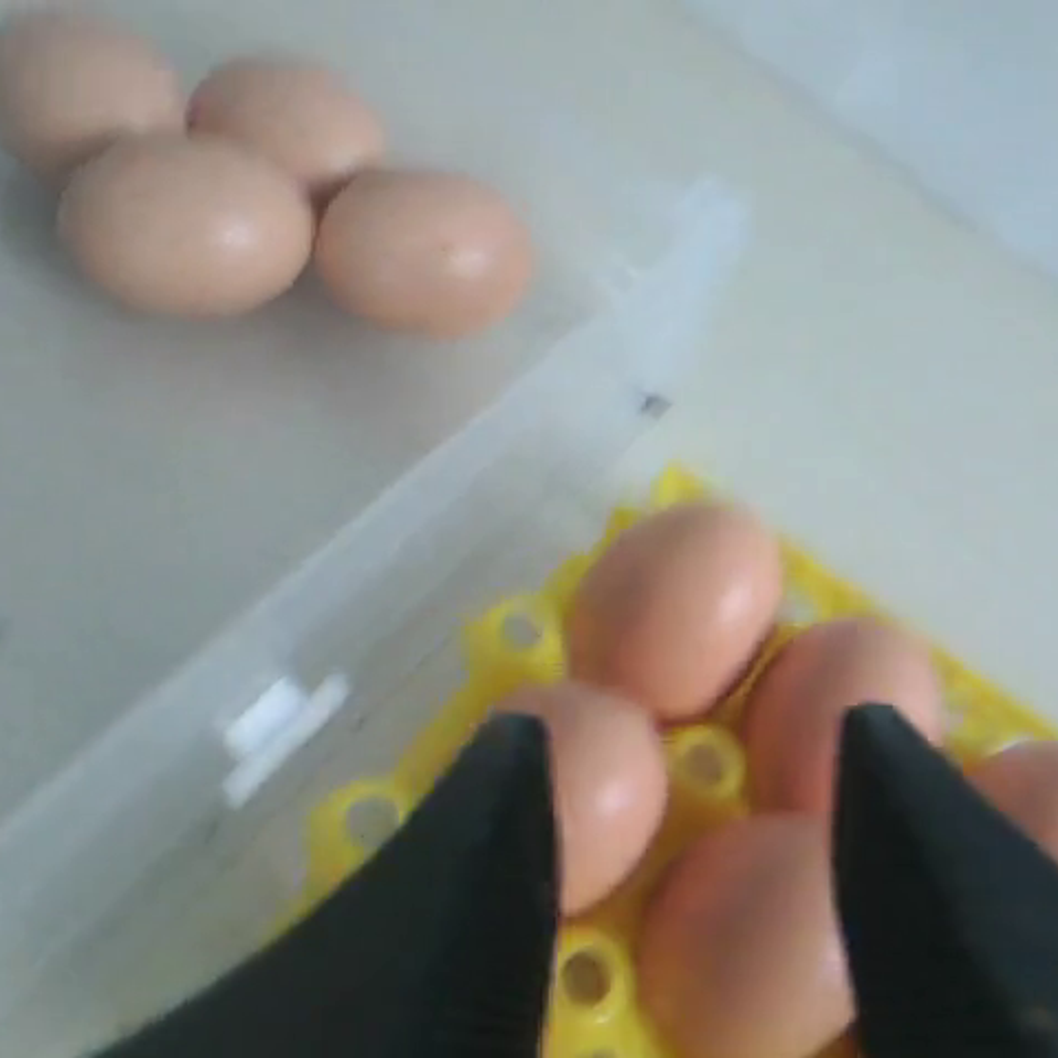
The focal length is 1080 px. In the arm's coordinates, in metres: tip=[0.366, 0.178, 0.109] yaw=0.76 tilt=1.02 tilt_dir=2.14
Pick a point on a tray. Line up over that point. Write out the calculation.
Tray: at (516, 640)
Spot straight below the gripper: (462, 1026)
Error right in the image ≈ -0.005 m, ignoring height (the point only appears right of the landing spot because of the viewpoint)
Error up in the image ≈ 0.066 m
Image right, in the arm's axes = (cos(yaw), sin(yaw)) = (cos(0.76), sin(0.76)) = (0.725, 0.689)
Image up, in the arm's axes = (-sin(yaw), cos(yaw)) = (-0.689, 0.725)
Move = error right × image right + error up × image up = -0.005 × (0.725, 0.689) + 0.066 × (-0.689, 0.725) = (-0.049, 0.044) m
Target = tip + move = (0.366, 0.178) + (-0.049, 0.044) = (0.317, 0.222) m
Distance to move = √((-0.049)² + 0.044²) = 0.066 m
Lined up already (within 0.02 m)? 0.066 ≥ 0.02, so no
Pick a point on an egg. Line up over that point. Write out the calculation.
Egg: at (750, 937)
Spot straight below the gripper: (462, 1026)
Error right in the image ≈ 0.037 m
Error up in the image ≈ 0.005 m
Image right, in the arm's axes = (cos(yaw), sin(yaw)) = (cos(0.76), sin(0.76)) = (0.725, 0.689)
Image up, in the arm's axes = (-sin(yaw), cos(yaw)) = (-0.689, 0.725)
Move = error right × image right + error up × image up = 0.037 × (0.725, 0.689) + 0.005 × (-0.689, 0.725) = (0.023, 0.029) m
Target = tip + move = (0.366, 0.178) + (0.023, 0.029) = (0.389, 0.207) m
Distance to move = √(0.023² + 0.029²) = 0.037 m
Lined up already (within 0.02 m)? 0.037 ≥ 0.02, so no
